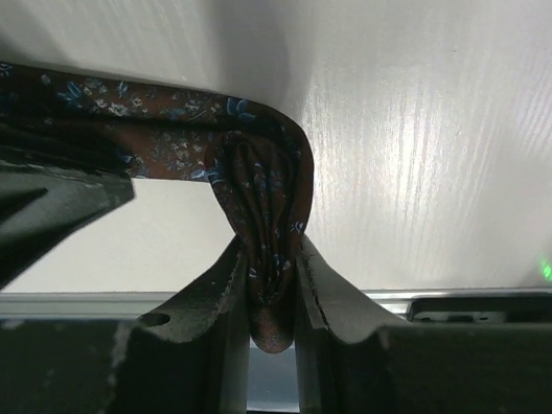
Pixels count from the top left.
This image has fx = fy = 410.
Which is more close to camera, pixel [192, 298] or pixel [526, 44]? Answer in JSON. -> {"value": "pixel [192, 298]"}
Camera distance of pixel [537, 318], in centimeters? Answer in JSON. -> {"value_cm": 28.9}
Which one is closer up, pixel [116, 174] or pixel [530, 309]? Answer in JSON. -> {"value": "pixel [116, 174]"}
